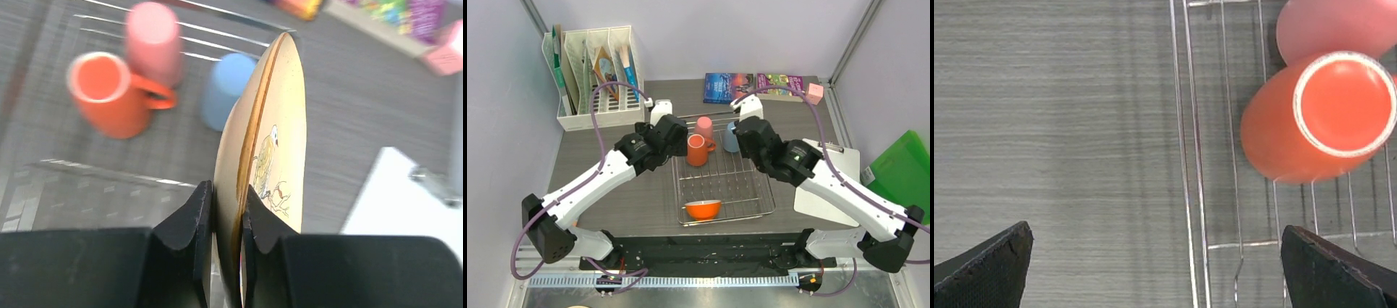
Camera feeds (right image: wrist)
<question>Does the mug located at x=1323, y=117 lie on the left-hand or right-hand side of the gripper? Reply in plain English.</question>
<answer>Aligning the TCP with the mug located at x=1323, y=117 requires a shift to the right.</answer>
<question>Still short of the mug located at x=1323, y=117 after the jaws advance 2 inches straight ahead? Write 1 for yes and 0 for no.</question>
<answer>1</answer>
